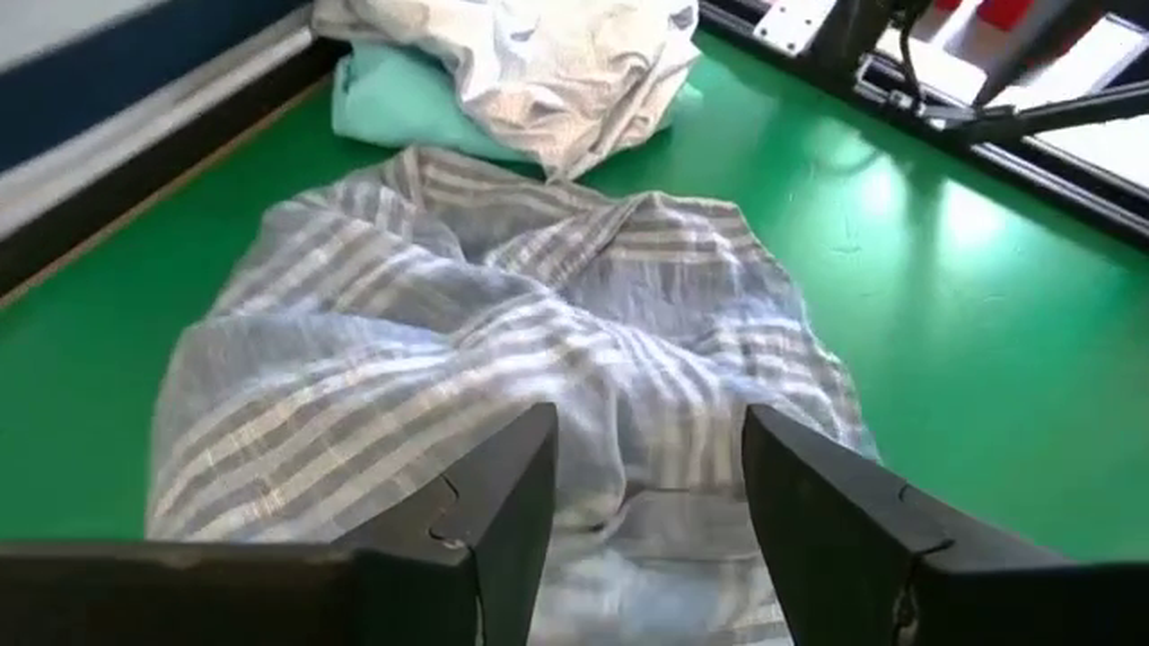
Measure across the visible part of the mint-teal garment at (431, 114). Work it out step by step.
Real size ≈ 6.1 cm
Opposite edges: (428, 144), (438, 64)
Apparent size = √((438 − 428)² + (144 − 64)²) = 81 px
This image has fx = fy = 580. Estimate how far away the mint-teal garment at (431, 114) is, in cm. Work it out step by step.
Depth = focal length × real size / apparent size = 580 × 6.1 / 81 = 43.7 cm
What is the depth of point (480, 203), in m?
0.42
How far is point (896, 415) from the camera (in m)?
0.41
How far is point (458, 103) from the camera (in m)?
0.43
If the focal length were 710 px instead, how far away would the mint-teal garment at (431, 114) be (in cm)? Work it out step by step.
Depth = focal length × real size / apparent size = 710 × 6.1 / 81 = 53.5 cm
